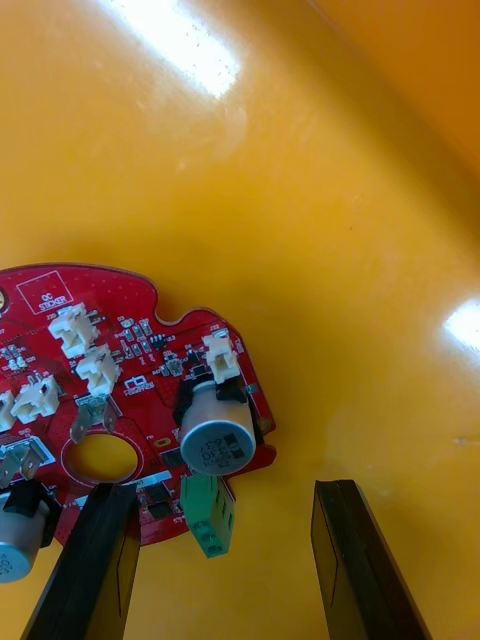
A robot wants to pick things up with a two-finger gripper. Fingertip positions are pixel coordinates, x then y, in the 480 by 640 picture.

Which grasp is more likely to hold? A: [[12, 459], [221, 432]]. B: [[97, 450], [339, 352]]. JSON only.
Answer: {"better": "B", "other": "finger_hits_object"}

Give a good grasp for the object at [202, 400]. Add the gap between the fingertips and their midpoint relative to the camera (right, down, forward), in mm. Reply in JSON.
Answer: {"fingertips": [[125, 393], [291, 386]], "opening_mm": 38, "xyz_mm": [-5, 18, 91]}

